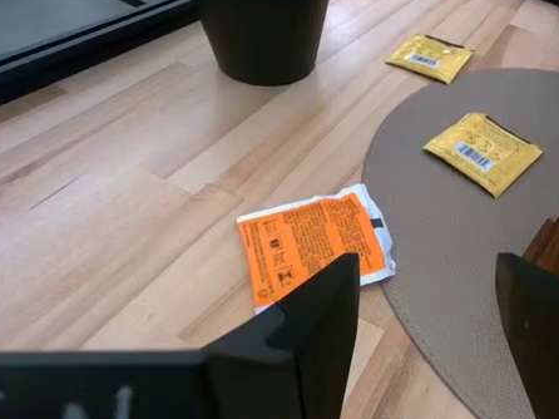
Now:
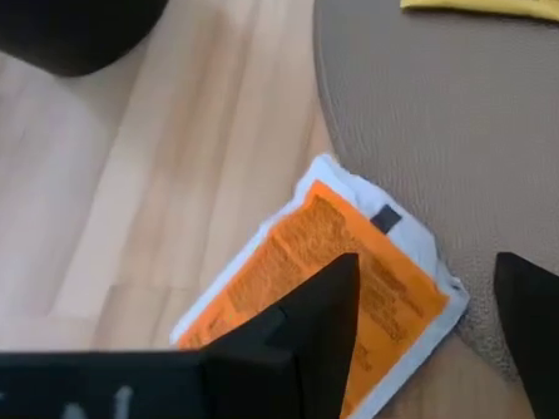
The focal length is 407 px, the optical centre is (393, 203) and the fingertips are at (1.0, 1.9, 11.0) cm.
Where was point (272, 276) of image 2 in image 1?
[312, 216]
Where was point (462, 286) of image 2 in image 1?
[393, 267]
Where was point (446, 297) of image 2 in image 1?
[384, 266]
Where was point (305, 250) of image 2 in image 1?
[333, 214]
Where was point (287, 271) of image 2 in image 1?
[320, 218]
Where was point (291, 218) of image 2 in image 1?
[332, 200]
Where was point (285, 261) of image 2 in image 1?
[321, 214]
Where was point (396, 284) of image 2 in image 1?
[367, 250]
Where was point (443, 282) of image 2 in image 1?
[386, 260]
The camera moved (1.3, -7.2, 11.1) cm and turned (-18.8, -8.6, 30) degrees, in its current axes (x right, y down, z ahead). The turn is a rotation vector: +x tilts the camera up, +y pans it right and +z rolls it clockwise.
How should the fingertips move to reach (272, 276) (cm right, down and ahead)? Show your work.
Same point in image 1: (312, 216)
Lens distortion: small
With the camera's turn undone = (312, 216) rotated by (18.8, 8.6, -30) degrees = (353, 110)
Shift in y = 110 - 276 = -166 px
Pixels from centre = 110 - 203 = -93 px
Depth = (focal length * move down - pixels from centre * move ahead) / shift = (407 * (-7.2) - (-93) * 11.1) / (-166) = (-2930.4 - (-1032.3)) / (-166) = -1898.1 / (-166) = 11.4 cm
Right of the camera = (x - centre x) * depth / focal length = (272 - 393) * 11.4 / 407 = -3.4 cm
Down from the camera = (y - centre y) * depth / focal length = (276 - 203) * 11.4 / 407 = 2.0 cm
From the fingertips = (right, down, depth) - fingertips = (-3.4, 2.0, 11.4) - (1.0, 1.9, 11.0) = (-4.4, 0.1, 0.4) cm
Between the fingers? maybe
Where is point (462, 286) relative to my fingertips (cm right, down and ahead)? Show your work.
Same point in image 1: (393, 267)
Lens distortion: small
With the camera's turn undone = (393, 267) rotated by (18.8, 8.6, -30) degrees = (450, 113)
Shift in y = 113 - 286 = -173 px
Pixels from centre = 113 - 203 = -90 px
Depth = (focal length * move down - pixels from centre * move ahead) / shift = (407 * (-7.2) - (-90) * 11.1) / (-173) = (-2930.4 - (-999)) / (-173) = -1931.4 / (-173) = 11.2 cm
Right of the camera = (x - centre x) * depth / focal length = (462 - 393) * 11.2 / 407 = 1.9 cm
Down from the camera = (y - centre y) * depth / focal length = (286 - 203) * 11.2 / 407 = 2.3 cm
From the fingertips = (right, down, depth) - fingertips = (1.9, 2.3, 11.2) - (1.0, 1.9, 11.0) = (0.9, 0.4, 0.2) cm
Between the fingers? yes
